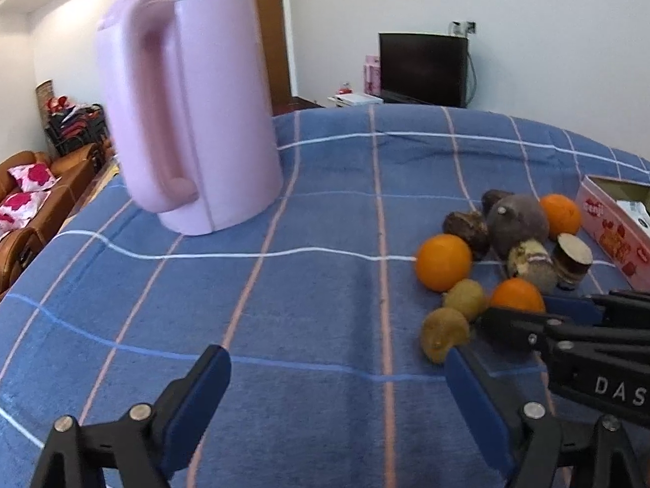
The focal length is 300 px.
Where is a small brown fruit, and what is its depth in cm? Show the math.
Pixel: (445, 329)
Edge pixels: (422, 350), (463, 315)
Apparent size = sqrt((463 - 422)^2 + (350 - 315)^2) = 54 px
Physical size: about 2.7 cm
Depth = focal length * physical size / apparent size = 300 * 2.7 / 54 = 15.0 cm
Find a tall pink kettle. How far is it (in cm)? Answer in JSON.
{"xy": [181, 60], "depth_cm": 15.7}
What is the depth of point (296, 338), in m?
0.16
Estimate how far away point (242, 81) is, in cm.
20.1
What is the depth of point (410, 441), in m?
0.12
